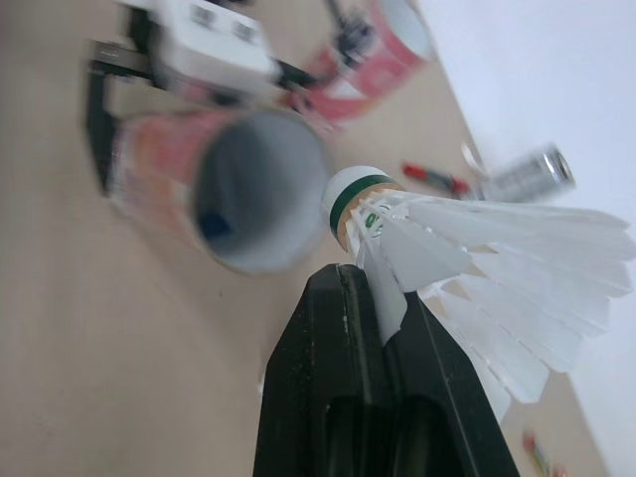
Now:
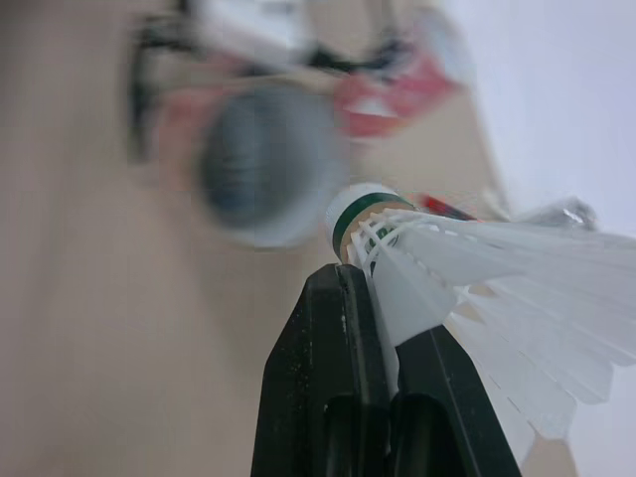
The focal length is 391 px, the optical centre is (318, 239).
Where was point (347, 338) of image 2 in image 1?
on the gripper
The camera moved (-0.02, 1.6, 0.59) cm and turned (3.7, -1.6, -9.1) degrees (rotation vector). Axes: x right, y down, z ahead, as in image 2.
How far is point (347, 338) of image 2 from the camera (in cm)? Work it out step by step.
Same point in image 1: it moves with the camera, so can't triangulate
Estimated depth ~ 6.4 cm
